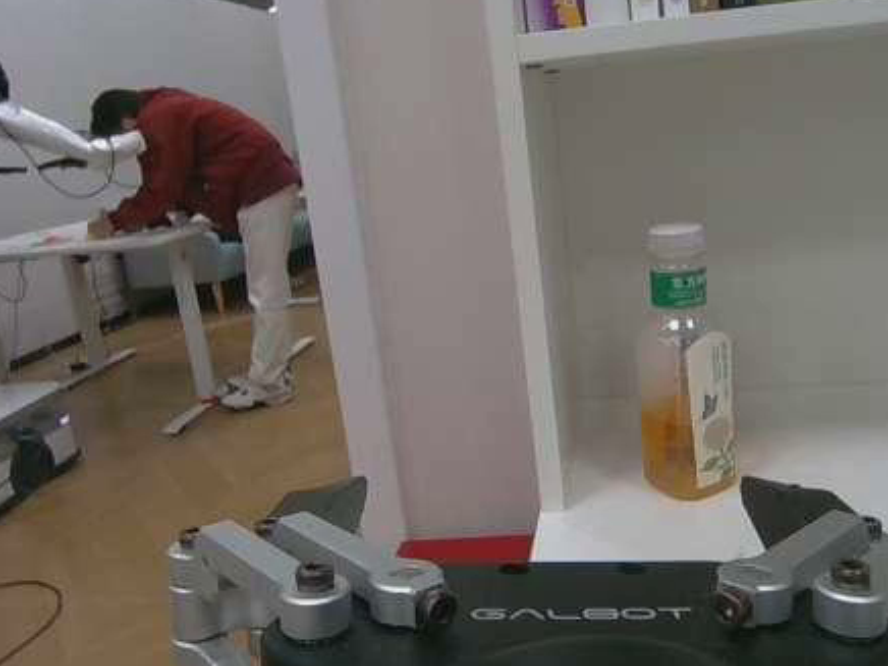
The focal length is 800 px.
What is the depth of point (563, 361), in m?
0.66
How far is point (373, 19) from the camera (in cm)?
77.2
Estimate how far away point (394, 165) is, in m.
0.81
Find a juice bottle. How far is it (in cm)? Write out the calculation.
Position in the image: (685, 357)
Edge pixels: (679, 224), (690, 496)
Size in the image = sqrt((690 - 679)**2 + (496 - 224)**2) = 272 px
Actual size ~ 20.3 cm
Distance = focal length * actual size / size in the image = 800 * 20.3 / 272 = 59.7 cm
